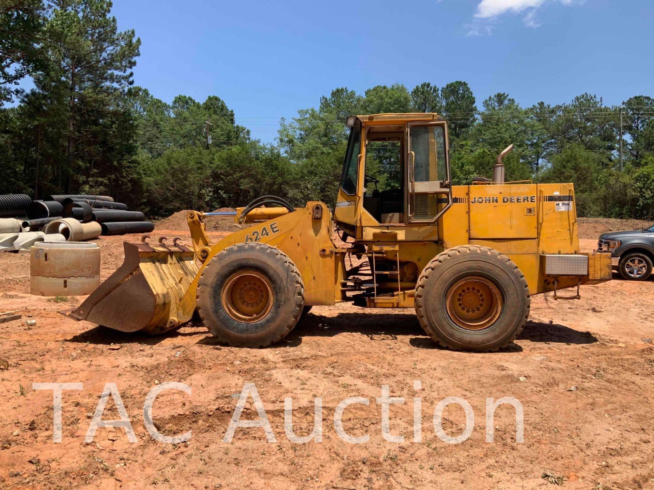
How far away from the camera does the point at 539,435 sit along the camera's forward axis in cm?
373

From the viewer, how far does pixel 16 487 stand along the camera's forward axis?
9.77 ft

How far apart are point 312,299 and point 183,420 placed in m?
2.58

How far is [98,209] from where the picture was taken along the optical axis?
21.6 metres

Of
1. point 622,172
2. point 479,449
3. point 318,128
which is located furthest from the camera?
point 318,128

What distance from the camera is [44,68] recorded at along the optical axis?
74.8 feet

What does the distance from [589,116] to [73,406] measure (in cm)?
7207

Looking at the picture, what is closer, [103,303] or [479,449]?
[479,449]

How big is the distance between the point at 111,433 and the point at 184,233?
75.3 ft

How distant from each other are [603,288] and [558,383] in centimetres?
775

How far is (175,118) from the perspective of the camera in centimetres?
6812

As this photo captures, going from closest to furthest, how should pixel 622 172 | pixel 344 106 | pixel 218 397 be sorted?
pixel 218 397 < pixel 622 172 < pixel 344 106

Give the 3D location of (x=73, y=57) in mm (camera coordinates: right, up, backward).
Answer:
(-15011, 11120, -28938)

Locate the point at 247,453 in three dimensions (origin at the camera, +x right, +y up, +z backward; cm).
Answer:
(-56, -146, -343)

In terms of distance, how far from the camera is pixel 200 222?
686 centimetres

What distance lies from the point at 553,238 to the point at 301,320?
372cm

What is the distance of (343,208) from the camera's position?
6.64m

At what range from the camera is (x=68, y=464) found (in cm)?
325

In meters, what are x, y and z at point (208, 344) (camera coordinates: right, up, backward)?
(-1.45, -1.22, -5.97)

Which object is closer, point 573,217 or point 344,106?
point 573,217

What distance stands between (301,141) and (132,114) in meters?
21.7

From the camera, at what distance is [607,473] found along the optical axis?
128 inches
